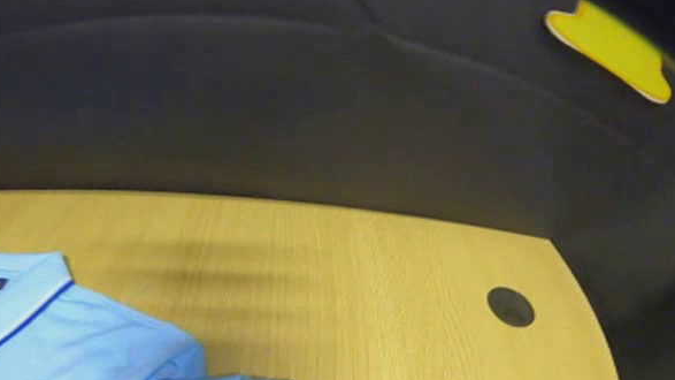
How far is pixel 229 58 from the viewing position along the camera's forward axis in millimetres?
265

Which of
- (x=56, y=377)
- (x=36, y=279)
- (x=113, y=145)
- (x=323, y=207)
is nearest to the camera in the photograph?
(x=56, y=377)

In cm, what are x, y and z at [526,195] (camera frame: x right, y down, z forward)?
(22.9, -0.8, 40.3)

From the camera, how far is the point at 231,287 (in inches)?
11.04

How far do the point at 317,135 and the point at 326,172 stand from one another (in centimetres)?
5.4

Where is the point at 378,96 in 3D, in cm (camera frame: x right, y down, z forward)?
(4.0, -9.2, 31.0)

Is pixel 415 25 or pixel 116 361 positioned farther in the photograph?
pixel 415 25

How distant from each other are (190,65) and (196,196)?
17.6 cm

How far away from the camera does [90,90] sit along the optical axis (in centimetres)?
25.5

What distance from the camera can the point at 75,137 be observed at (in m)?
0.29

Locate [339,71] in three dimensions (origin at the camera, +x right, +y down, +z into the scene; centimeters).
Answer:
(0.8, -10.9, 28.9)

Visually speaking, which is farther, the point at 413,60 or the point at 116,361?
the point at 413,60

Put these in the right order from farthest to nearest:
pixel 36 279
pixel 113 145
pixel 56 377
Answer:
pixel 113 145 → pixel 36 279 → pixel 56 377

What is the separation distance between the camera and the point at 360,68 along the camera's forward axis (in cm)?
28.9

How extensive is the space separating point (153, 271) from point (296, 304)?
0.13 meters

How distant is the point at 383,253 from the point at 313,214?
0.09 m

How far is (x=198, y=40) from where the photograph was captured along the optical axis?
0.25m

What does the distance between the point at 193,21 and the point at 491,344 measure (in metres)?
0.38

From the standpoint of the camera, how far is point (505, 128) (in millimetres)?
333

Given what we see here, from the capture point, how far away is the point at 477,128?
13.26 inches

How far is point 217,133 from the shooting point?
0.32 metres

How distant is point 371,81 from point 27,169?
0.37m

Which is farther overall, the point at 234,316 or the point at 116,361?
the point at 234,316
